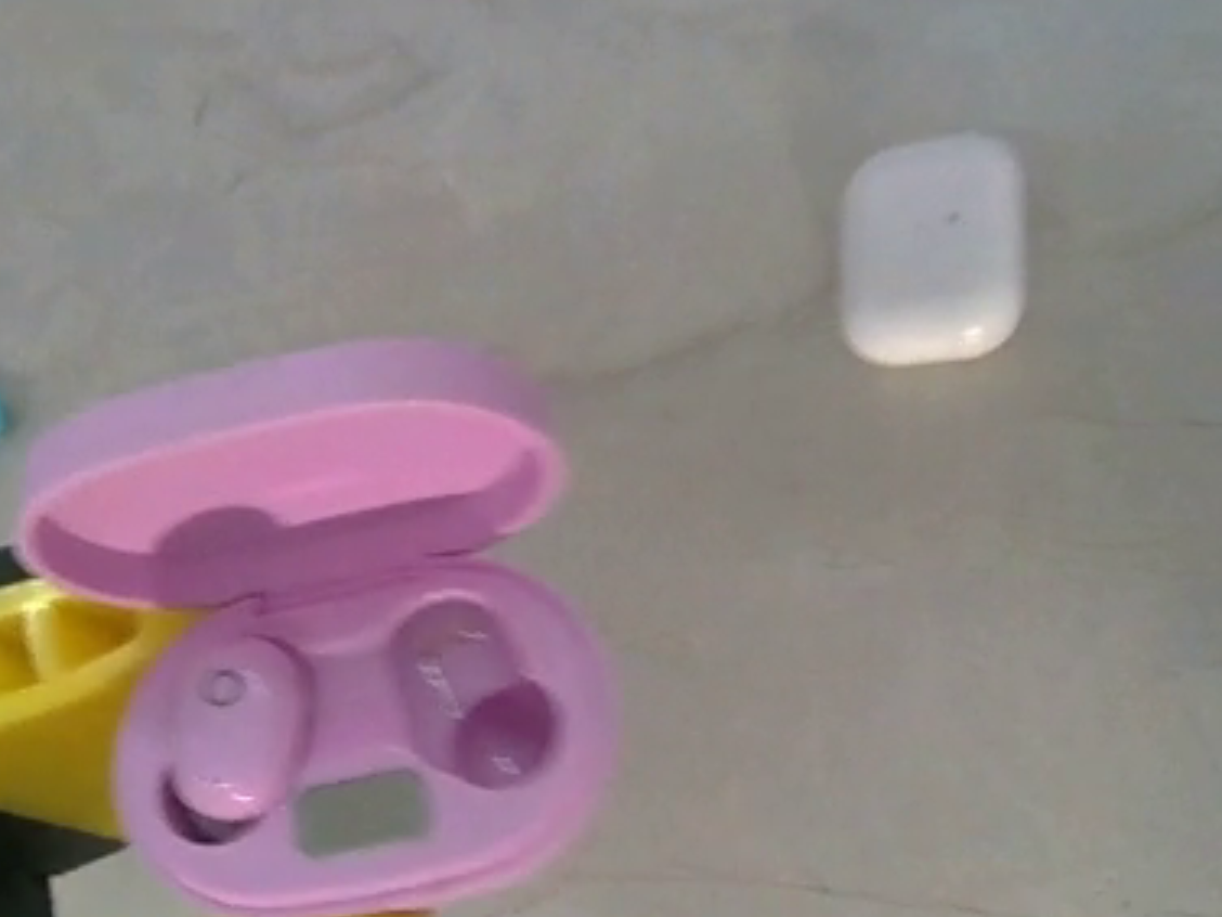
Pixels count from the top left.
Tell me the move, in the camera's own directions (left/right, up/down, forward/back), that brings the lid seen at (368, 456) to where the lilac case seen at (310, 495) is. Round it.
left by 1cm, down by 0cm, forward by 1cm
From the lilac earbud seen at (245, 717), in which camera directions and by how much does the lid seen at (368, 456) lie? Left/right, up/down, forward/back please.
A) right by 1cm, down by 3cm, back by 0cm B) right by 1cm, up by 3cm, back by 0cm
B
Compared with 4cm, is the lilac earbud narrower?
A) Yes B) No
A
